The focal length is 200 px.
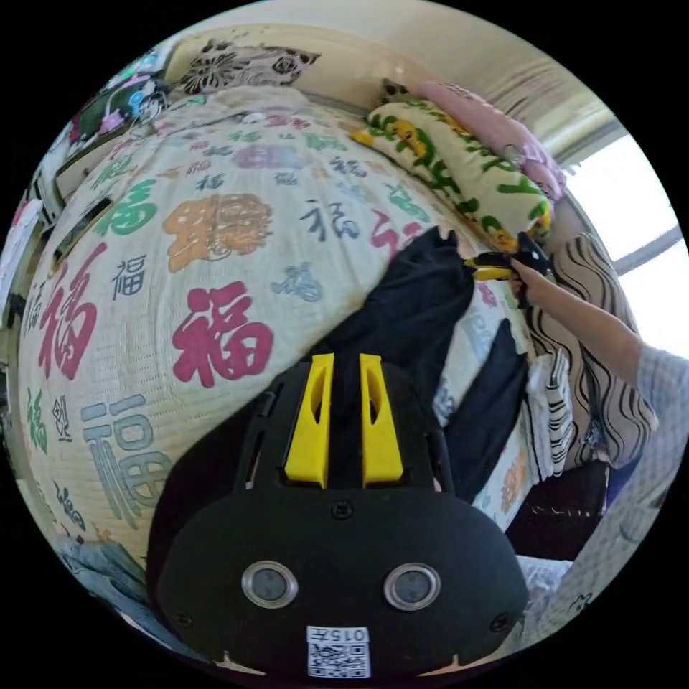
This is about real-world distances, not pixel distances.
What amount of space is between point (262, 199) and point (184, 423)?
15.79 inches

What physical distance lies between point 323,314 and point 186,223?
11.84 inches

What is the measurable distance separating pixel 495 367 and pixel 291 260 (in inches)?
20.88

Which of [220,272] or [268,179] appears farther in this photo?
[268,179]

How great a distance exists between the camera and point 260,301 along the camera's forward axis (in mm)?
258

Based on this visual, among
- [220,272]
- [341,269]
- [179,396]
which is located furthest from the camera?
[341,269]

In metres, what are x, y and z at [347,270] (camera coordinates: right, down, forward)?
(0.002, -0.139, 0.327)

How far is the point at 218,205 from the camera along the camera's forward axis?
0.27m

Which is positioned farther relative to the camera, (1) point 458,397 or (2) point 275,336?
(1) point 458,397

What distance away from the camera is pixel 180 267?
22.1 cm

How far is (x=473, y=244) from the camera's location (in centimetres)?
63.9

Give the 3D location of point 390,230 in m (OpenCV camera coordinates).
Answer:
(0.102, -0.280, 0.411)

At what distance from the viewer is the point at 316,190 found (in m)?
0.36

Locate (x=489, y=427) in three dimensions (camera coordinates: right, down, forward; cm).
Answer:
(32.5, 17.1, 37.0)

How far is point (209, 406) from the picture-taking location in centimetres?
20.3

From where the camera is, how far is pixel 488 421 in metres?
0.37

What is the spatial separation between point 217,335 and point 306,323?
4.78 inches

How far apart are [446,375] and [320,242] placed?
0.34m

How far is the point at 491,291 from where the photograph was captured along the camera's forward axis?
0.58 m

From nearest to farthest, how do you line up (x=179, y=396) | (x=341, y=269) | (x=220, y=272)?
(x=179, y=396)
(x=220, y=272)
(x=341, y=269)

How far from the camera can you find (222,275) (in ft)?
0.80

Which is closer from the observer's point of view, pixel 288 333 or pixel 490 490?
pixel 288 333

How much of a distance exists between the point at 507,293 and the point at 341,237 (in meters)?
0.77
